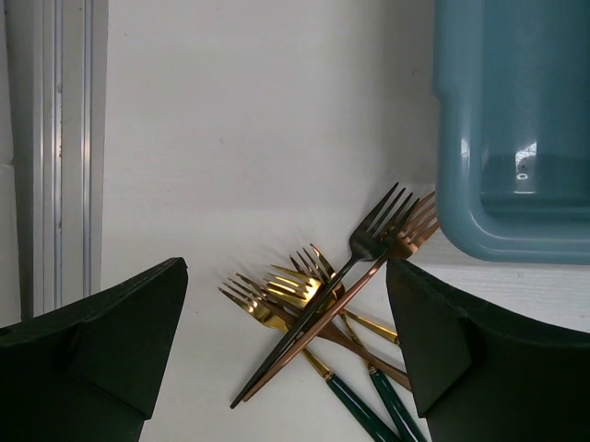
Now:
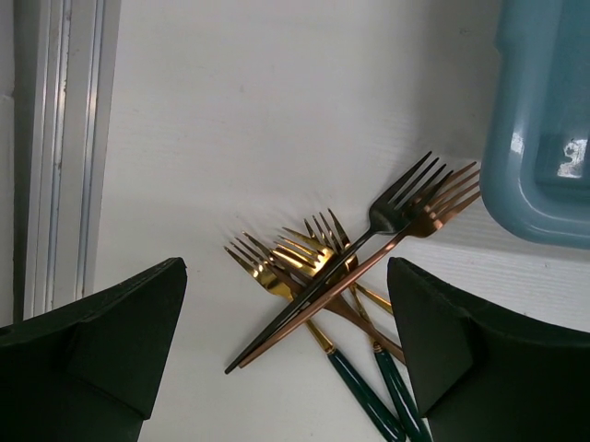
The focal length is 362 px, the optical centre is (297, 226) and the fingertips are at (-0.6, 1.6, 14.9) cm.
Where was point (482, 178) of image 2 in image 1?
[437, 210]
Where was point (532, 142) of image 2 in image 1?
[474, 175]
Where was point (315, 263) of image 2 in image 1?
[305, 294]
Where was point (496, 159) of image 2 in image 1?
[446, 193]
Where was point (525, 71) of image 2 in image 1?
[460, 115]
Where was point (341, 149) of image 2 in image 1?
[317, 187]
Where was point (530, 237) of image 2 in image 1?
[485, 257]
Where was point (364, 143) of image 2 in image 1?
[337, 179]
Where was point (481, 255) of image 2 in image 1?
[458, 271]
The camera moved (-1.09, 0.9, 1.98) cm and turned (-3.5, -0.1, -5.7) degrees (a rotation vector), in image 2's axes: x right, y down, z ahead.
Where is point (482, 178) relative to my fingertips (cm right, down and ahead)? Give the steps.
In image 1: (437, 210)
Lens distortion: small
Without the rotation = (437, 210) rotated by (3.5, 0.1, 5.7) degrees = (440, 202)
Shift in x = 440 - 482 = -42 px
Pixels from centre = 440 - 297 = 143 px
Depth = (focal length · move right - pixels from centre · move ahead) / shift = (362 · (-1.09) - 143 · 1.98) / (-42) = (-394.58 - 283.14) / (-42) = -677.72 / (-42) = 16.1 cm
Right of the camera = (x - centre x) · depth / focal length = (482 - 297) · 16.1 / 362 = 8.2 cm
Down from the camera = (y - centre y) · depth / focal length = (178 - 226) · 16.1 / 362 = -2.1 cm
Offset = (right, down, depth) - fingertips = (8.2, -2.1, 16.1) - (-0.6, 1.6, 14.9) = (8.8, -3.7, 1.2) cm
Between the fingers? no
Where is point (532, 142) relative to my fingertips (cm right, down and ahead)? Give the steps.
In image 1: (474, 175)
Lens distortion: small
Without the rotation = (474, 175) rotated by (3.5, 0.1, 5.7) degrees = (482, 170)
Shift in x = 482 - 532 = -50 px
Pixels from centre = 482 - 297 = 185 px
Depth = (focal length · move right - pixels from centre · move ahead) / shift = (362 · (-1.09) - 185 · 1.98) / (-50) = (-394.58 - 366.3) / (-50) = -760.88 / (-50) = 15.2 cm
Right of the camera ≈ 10.0 cm
Down from the camera ≈ -3.6 cm
Offset = (right, down, depth) - fingertips = (10.0, -3.6, 15.2) - (-0.6, 1.6, 14.9) = (10.6, -5.2, 0.3) cm
Between the fingers? no
